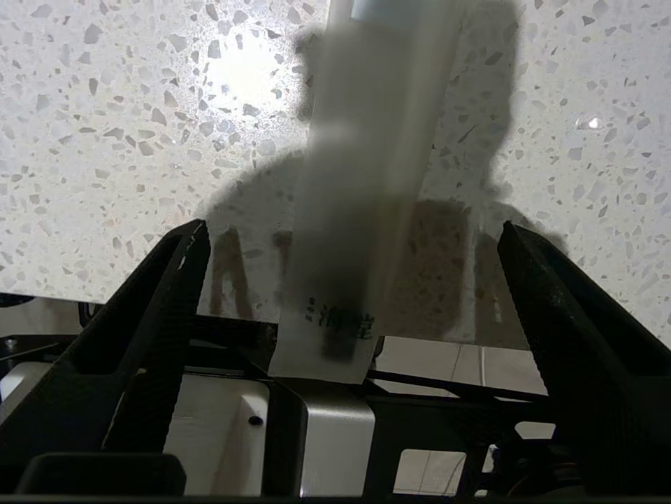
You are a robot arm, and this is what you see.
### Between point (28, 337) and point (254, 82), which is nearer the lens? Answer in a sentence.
Pretty sure it's point (254, 82).

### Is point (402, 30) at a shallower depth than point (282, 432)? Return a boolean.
True

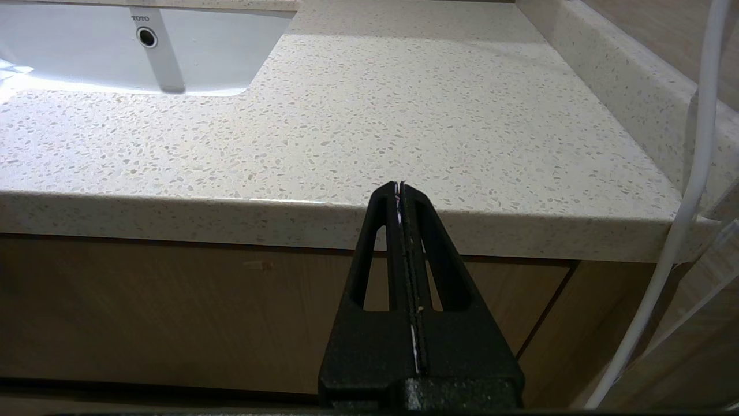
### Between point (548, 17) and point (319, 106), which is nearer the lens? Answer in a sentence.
Pretty sure it's point (319, 106).

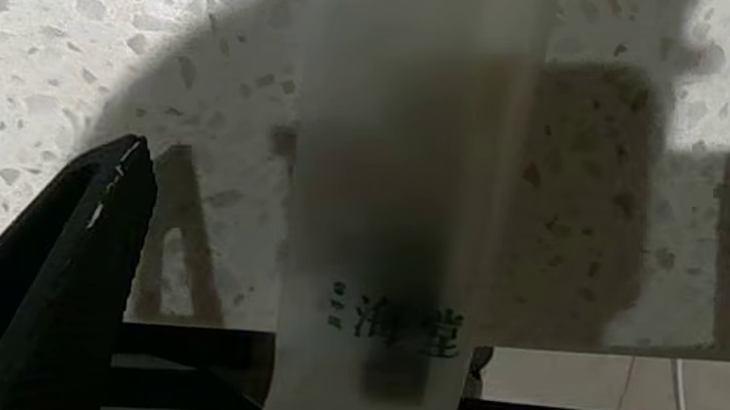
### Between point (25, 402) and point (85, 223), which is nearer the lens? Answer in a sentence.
Pretty sure it's point (25, 402).

